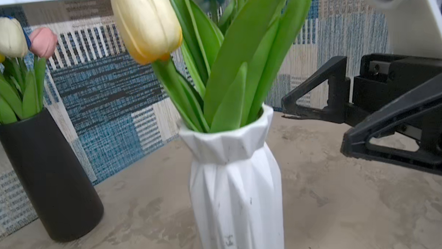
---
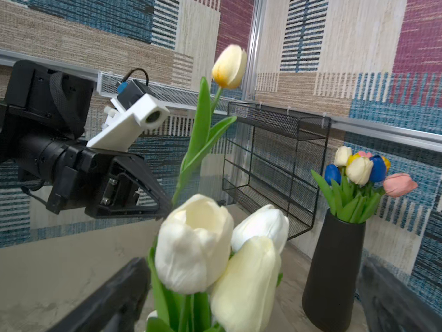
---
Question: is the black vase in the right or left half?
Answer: right

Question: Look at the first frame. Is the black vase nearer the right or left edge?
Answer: left

